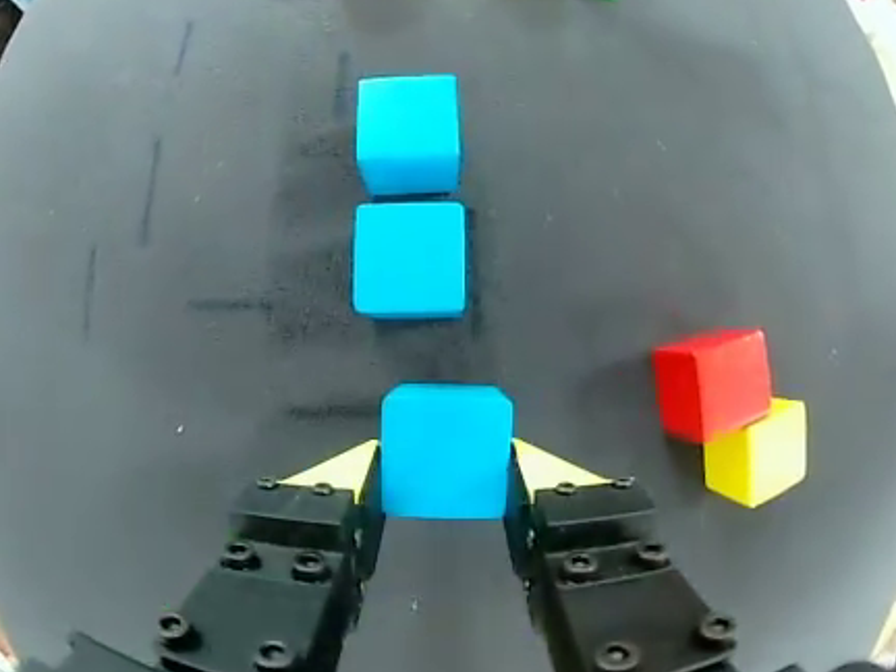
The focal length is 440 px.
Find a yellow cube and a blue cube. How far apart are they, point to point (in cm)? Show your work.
Yellow cube: pixel (751, 463), depth ≈ 10.8 cm
Blue cube: pixel (407, 148), depth ≈ 12.3 cm
Offset across the image ≈ 14.9 cm
Depth offset = 12.3 - 10.8 = 1.5 cm
Straight-line distance = √(offset across the image² + depth offset²) = √(14.9² + 1.5²) = 15.0 cm
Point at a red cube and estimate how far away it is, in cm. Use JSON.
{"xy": [716, 386], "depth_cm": 11.2}
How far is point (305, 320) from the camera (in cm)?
14.5
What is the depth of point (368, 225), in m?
0.119
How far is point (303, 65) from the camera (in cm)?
16.1
